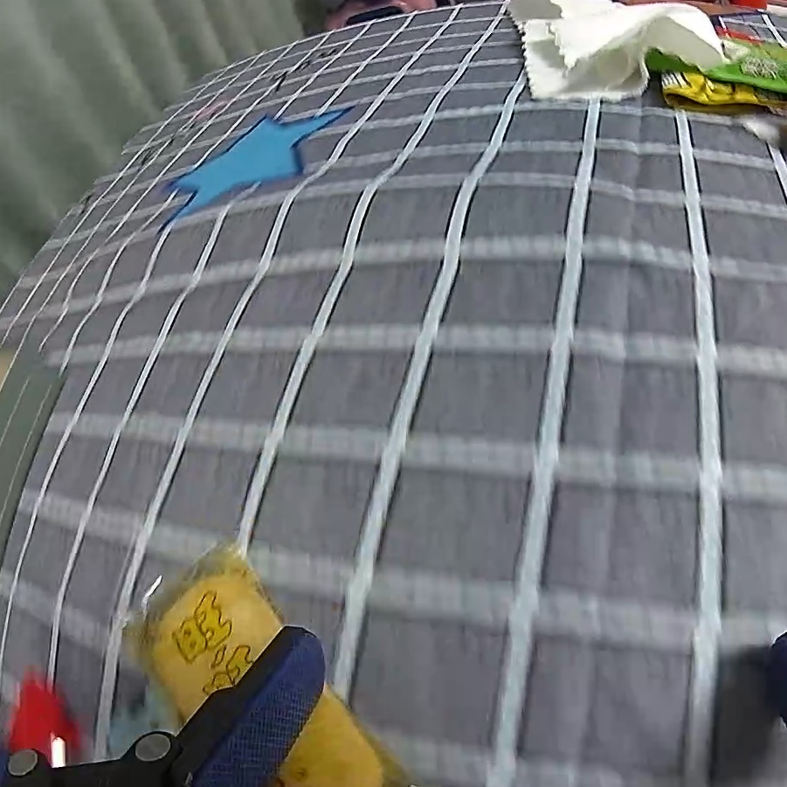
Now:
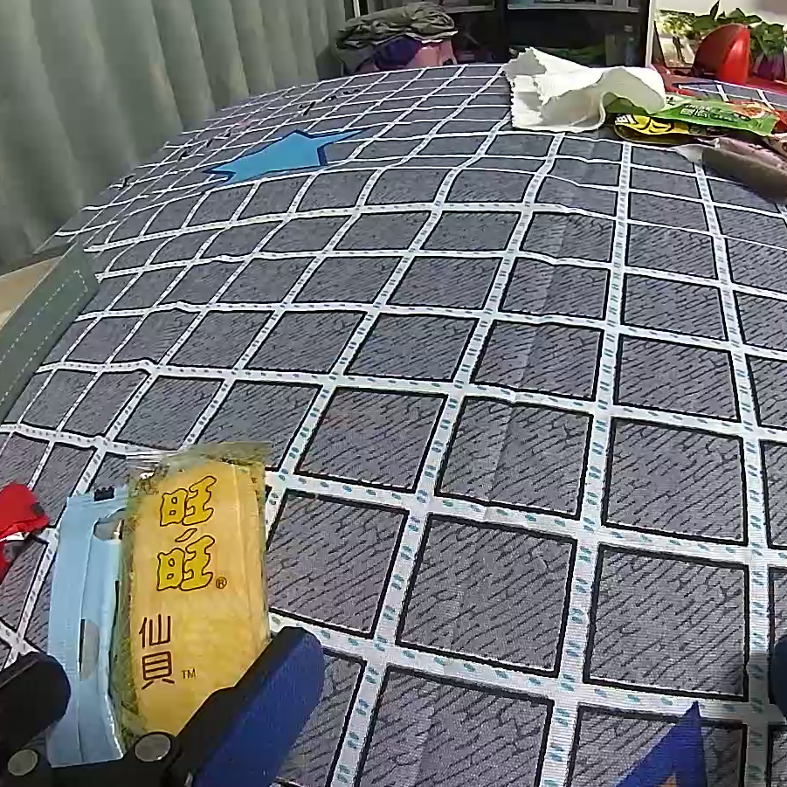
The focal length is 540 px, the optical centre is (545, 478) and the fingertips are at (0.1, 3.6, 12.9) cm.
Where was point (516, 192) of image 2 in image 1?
[556, 220]
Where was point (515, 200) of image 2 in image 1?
[554, 233]
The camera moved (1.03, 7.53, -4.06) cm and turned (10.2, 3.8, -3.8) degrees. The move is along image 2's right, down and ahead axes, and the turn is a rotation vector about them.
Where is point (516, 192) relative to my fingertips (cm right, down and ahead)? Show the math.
In image 1: (556, 220)
Lens distortion: too large to triangulate
Estimated depth ≈ 23.1 cm
Right of the camera ≈ -1.4 cm
Down from the camera ≈ -13.6 cm
From the fingertips = (right, down, depth) - fingertips = (-1.4, -13.6, 23.1) - (0.1, 3.6, 12.9) = (-1.5, -17.2, 10.2) cm
Is that point where the fingertips would close? no
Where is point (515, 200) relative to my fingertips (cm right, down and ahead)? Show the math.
In image 1: (554, 233)
Lens distortion: too large to triangulate
Estimated depth ≈ 22.5 cm
Right of the camera ≈ -1.4 cm
Down from the camera ≈ -12.8 cm
From the fingertips = (right, down, depth) - fingertips = (-1.4, -12.8, 22.5) - (0.1, 3.6, 12.9) = (-1.5, -16.4, 9.6) cm
Is that point where the fingertips would close? no
